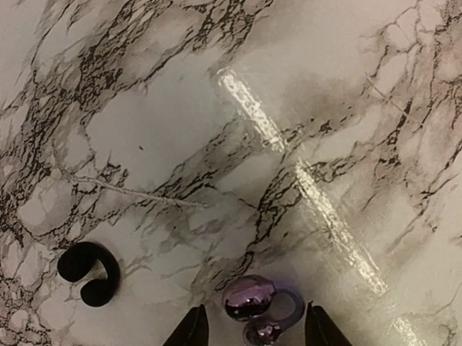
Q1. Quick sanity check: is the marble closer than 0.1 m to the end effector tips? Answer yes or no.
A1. yes

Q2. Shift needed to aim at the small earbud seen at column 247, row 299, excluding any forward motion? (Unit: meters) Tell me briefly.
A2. Roughly 0.003 m to the left and 0.012 m up.

